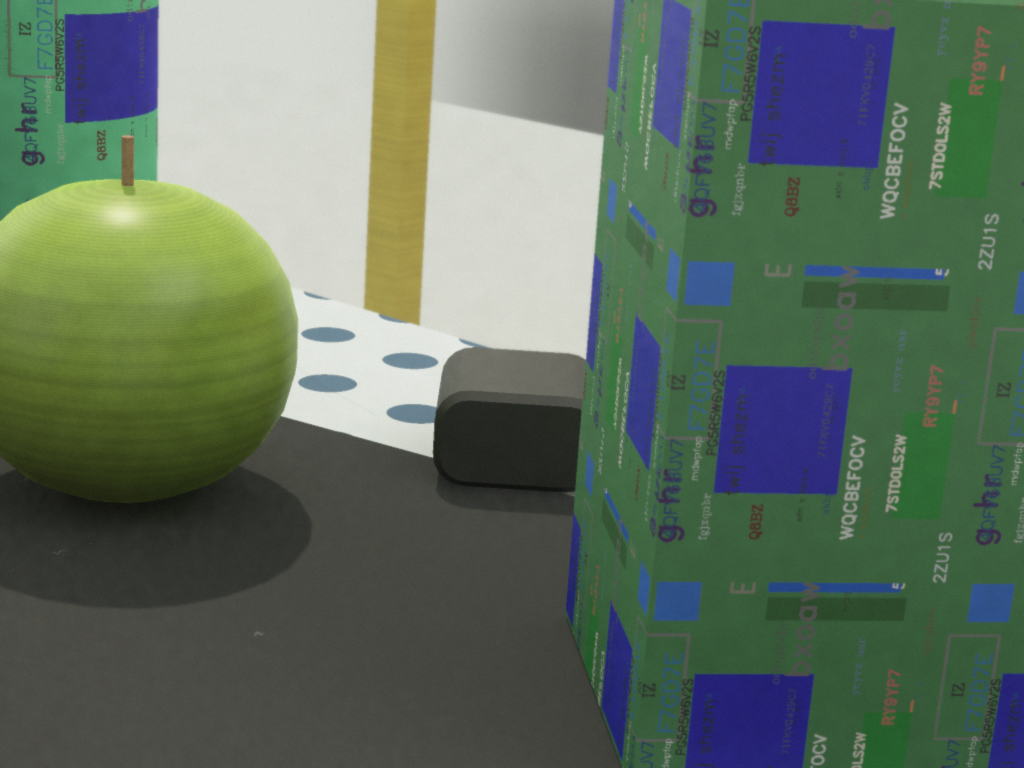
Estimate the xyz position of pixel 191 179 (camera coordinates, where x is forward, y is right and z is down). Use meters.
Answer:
(4.763, -0.816, -0.521)

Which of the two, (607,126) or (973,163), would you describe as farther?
(607,126)

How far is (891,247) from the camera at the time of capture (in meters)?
0.274

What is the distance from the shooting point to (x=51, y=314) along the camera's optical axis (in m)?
0.366

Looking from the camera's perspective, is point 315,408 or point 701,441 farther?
point 315,408

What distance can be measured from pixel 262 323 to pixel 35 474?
5.6 cm

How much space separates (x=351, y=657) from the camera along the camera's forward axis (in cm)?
33.9

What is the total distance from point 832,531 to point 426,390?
218 millimetres

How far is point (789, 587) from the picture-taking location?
290 mm

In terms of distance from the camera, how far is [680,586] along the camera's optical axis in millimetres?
287

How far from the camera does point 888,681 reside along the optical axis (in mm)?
297

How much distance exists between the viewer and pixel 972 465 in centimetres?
28.7

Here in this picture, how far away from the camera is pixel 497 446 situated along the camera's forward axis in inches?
16.55

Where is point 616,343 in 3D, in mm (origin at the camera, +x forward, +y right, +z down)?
(317, 18, -7)

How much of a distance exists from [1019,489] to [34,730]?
6.40 inches

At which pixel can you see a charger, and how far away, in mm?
(509, 419), 418 mm

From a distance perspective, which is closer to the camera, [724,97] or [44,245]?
[724,97]

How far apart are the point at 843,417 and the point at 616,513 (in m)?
0.049
